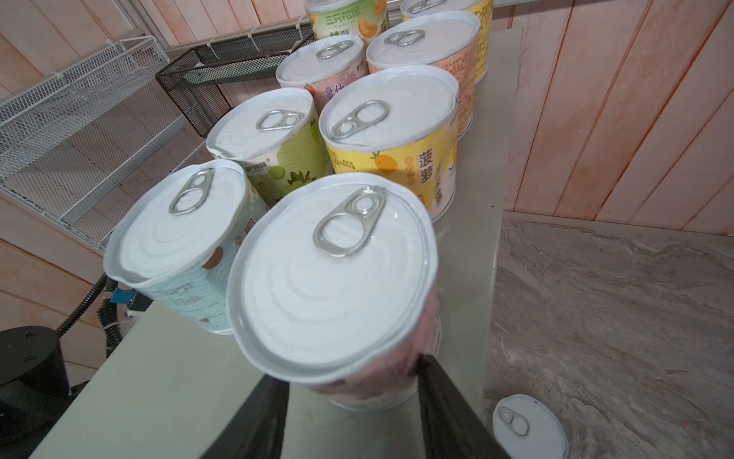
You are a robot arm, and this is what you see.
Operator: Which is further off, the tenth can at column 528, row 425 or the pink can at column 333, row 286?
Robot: The tenth can
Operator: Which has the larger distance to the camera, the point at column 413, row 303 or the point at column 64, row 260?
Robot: The point at column 64, row 260
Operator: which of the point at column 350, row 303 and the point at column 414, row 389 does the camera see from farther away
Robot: The point at column 414, row 389
